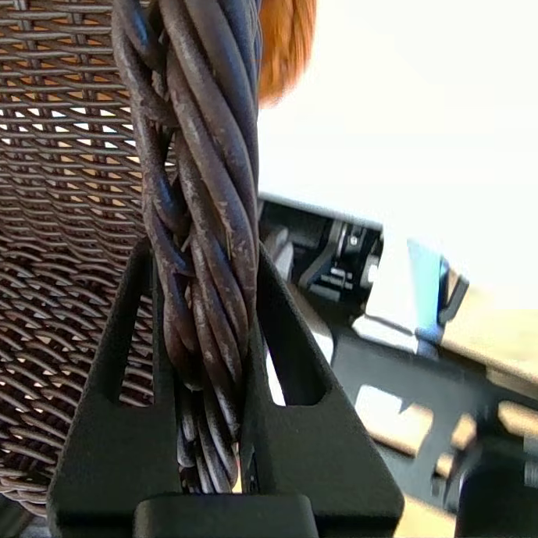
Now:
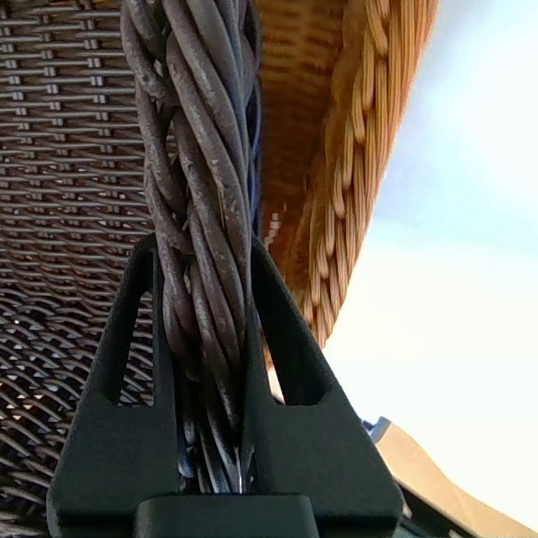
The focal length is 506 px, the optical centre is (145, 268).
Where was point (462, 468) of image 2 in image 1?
[483, 290]
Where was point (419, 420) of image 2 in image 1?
[432, 248]
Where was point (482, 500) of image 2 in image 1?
[509, 323]
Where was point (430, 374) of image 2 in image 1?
[433, 191]
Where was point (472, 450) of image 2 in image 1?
[488, 266]
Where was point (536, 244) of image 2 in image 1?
[506, 12]
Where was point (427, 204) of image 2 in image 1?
[398, 6]
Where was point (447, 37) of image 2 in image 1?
out of view
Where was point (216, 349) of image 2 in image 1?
on the gripper
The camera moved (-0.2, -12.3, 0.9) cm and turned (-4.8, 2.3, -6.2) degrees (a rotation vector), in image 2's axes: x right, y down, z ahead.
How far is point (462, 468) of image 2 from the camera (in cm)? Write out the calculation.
Match in image 1: (483, 290)
Lens distortion: small
Without the rotation = (483, 290) rotated by (4.8, -2.3, 6.2) degrees = (452, 282)
Shift in y = 282 - 468 = -186 px
Pixels from centre = 282 - 268 = 14 px
Depth = (focal length * move down - pixels from centre * move ahead) / shift = (506 * (-12.3) - 14 * 0.9) / (-186) = (-6223.8 - 12.6) / (-186) = -6236.4 / (-186) = 33.5 cm
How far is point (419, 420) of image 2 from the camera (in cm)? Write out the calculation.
Match in image 1: (432, 248)
Lens distortion: small
Without the rotation = (432, 248) rotated by (4.8, -2.3, 6.2) degrees = (410, 236)
Shift in y = 236 - 420 = -184 px
Pixels from centre = 236 - 268 = -32 px
Depth = (focal length * move down - pixels from centre * move ahead) / shift = (506 * (-12.3) - (-32) * 0.9) / (-184) = (-6223.8 - (-28.8)) / (-184) = -6195 / (-184) = 33.7 cm
